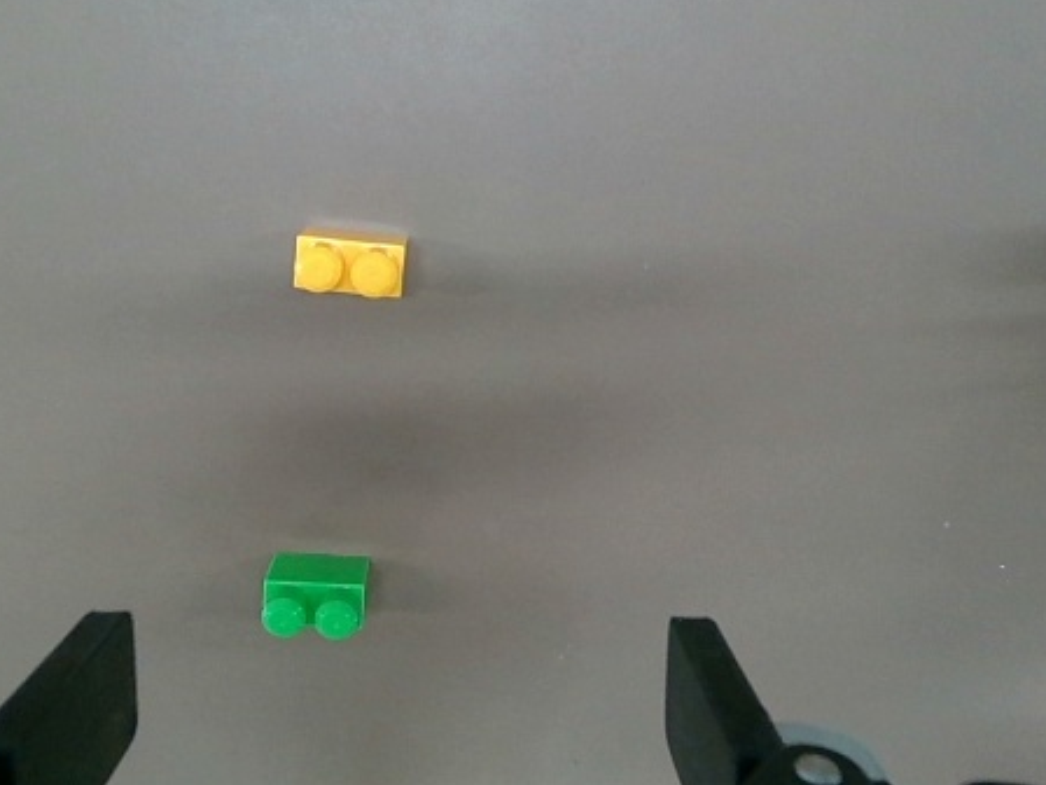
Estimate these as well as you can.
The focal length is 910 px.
Question: Quick one: depth of the green two-stud brick? Tell me briefly.
Answer: 56.2cm, roughly.

Question: Quick one: depth of the yellow block? Tell me briefly.
Answer: 51.3cm, roughly.

Question: Before the grasp: does the green two-stud brick fit within a 4.8cm grip aperture?
Answer: Nope

Question: The yellow block: how long? Tell me briefly.
Answer: It comes to about 6.0cm.

Question: Do you know how wide the yellow block is? Tell me briefly.
Answer: Around 3.4cm across.

